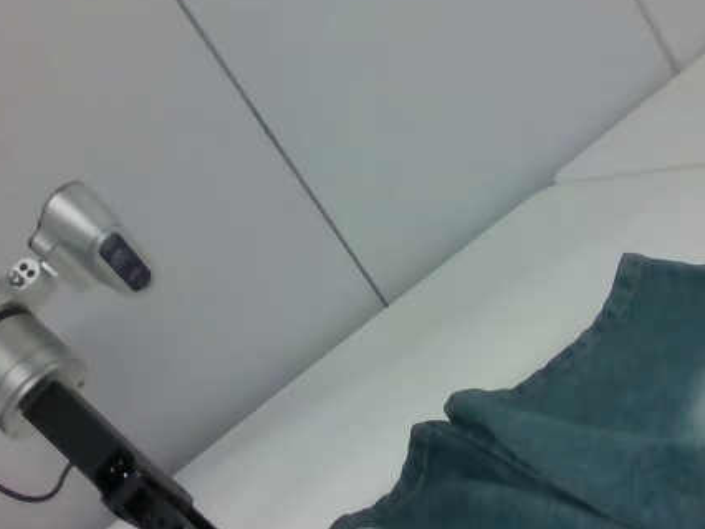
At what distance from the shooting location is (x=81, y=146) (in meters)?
0.84

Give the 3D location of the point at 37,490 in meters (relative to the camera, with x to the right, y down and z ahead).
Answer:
(-0.265, 0.190, 0.843)

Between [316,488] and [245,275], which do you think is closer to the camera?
[316,488]

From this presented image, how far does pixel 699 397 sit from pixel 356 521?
7.42 inches

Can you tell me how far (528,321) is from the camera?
693mm

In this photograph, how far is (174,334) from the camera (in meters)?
0.88

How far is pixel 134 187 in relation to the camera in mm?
860

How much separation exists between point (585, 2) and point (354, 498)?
605 millimetres

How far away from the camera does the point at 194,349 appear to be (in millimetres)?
887

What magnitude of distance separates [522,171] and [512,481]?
552 mm

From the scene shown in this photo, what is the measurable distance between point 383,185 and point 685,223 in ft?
1.08

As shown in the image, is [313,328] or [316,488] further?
[313,328]

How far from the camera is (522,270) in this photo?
79.4 cm

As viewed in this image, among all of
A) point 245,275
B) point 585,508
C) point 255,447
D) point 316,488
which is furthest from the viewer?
point 245,275

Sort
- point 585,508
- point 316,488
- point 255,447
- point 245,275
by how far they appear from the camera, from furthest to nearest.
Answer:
point 245,275, point 255,447, point 316,488, point 585,508

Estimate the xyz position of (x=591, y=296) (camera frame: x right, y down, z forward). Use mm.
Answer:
(158, 21, 666)

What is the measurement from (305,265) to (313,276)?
0.53 inches

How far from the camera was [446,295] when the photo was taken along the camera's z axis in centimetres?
85.1

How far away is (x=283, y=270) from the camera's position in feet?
3.00

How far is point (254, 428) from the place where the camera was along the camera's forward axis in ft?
2.75

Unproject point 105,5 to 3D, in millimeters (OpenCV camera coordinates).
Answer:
(-206, -216, 843)

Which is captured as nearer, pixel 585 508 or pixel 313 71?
pixel 585 508

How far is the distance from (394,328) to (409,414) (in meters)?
0.19
